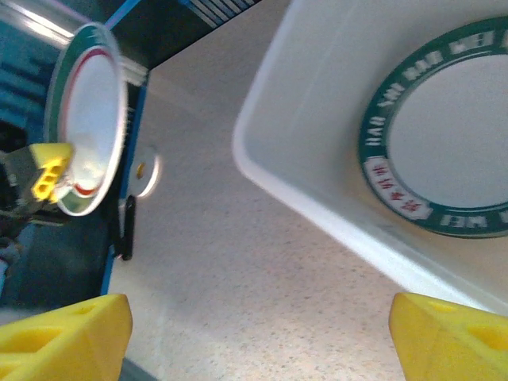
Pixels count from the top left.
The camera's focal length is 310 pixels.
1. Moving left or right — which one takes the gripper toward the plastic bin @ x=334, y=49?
Right
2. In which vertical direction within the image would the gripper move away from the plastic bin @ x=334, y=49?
Down
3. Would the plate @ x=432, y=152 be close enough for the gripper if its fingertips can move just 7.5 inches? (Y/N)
N
